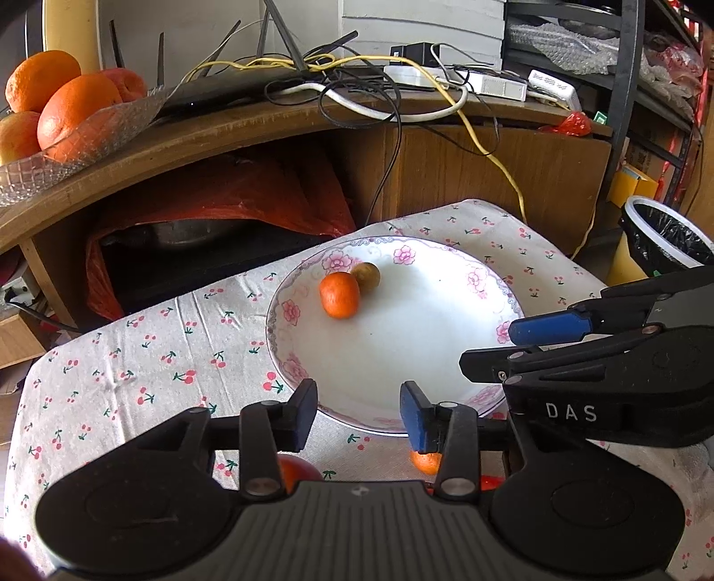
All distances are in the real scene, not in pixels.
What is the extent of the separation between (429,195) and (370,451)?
29.8 cm

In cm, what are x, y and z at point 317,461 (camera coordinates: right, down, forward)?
(-2.4, 9.0, 18.3)

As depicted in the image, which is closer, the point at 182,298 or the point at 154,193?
the point at 182,298

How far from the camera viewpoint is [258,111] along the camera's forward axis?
0.831 ft

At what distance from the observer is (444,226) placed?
1.138 feet

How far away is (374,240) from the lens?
28.6cm

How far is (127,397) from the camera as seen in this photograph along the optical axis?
0.649 feet

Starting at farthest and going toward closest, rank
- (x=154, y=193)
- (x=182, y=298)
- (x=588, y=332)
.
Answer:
(x=154, y=193)
(x=182, y=298)
(x=588, y=332)

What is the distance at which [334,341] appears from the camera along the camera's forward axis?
0.782 feet

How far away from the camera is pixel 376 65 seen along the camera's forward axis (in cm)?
50.1

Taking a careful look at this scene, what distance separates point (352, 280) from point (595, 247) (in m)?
0.70

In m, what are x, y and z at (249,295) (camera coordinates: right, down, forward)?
(-0.093, -0.013, 0.276)

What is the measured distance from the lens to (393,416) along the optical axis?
192 mm

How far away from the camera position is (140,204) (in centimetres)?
31.3

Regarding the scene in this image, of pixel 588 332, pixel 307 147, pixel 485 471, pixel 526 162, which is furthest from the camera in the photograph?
pixel 307 147

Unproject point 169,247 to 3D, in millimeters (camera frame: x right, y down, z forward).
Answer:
(-229, -76, 355)

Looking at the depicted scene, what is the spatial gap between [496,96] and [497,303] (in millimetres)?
390

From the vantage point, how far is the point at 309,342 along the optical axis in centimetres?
23.3

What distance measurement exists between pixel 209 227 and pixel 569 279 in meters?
0.40

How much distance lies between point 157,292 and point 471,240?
352mm

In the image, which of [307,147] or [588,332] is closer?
[588,332]

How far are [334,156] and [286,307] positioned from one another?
14.16 inches

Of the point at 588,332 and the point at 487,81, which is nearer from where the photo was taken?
the point at 588,332
